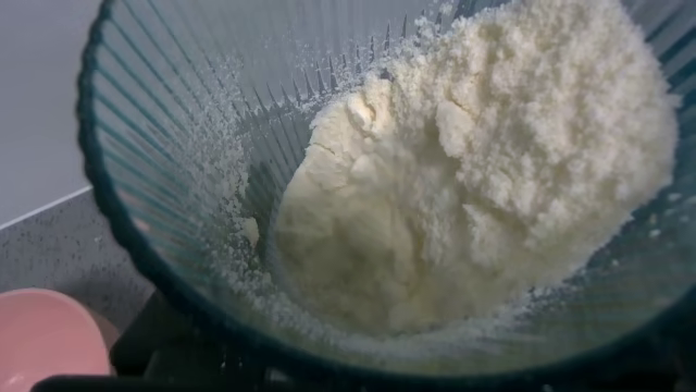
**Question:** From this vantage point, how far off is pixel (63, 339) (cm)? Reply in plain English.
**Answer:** I'd say 21.5 centimetres.

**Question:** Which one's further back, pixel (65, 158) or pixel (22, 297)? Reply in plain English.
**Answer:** Pixel (65, 158) is the farther one.

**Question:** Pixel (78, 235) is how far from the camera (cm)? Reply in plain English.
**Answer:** Approximately 31.0 centimetres.

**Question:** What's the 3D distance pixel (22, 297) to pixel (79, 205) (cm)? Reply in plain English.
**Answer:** Approximately 14.8 centimetres.

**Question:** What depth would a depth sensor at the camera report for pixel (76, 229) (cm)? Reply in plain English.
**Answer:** Roughly 31.4 centimetres from the viewpoint.

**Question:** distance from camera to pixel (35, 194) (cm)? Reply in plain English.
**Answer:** I'd say 31.6 centimetres.

